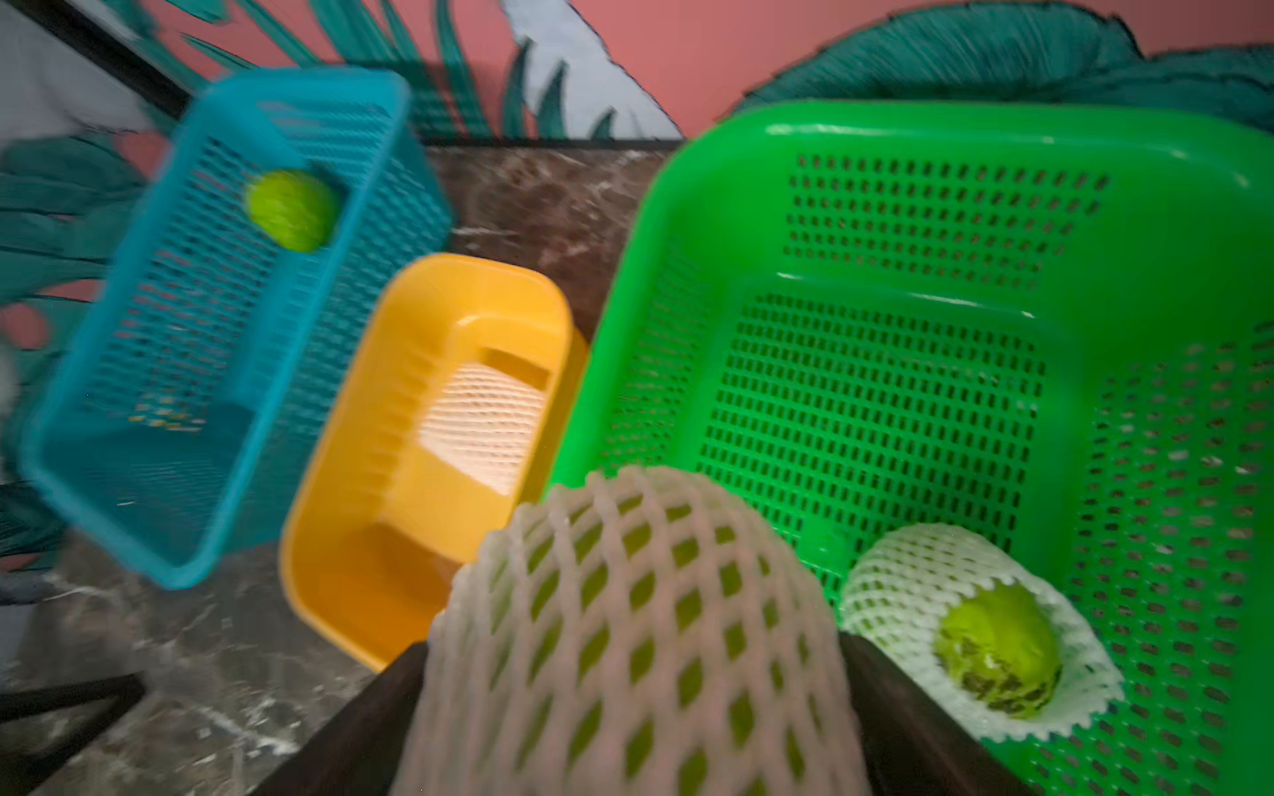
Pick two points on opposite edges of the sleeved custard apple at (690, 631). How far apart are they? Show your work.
True size ≈ 7.1 cm
Endpoints: (430, 631), (837, 631)
Size in the image = 837 − 430 = 407 px
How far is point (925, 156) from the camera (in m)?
0.21
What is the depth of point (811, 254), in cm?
28.1
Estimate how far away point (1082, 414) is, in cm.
22.9
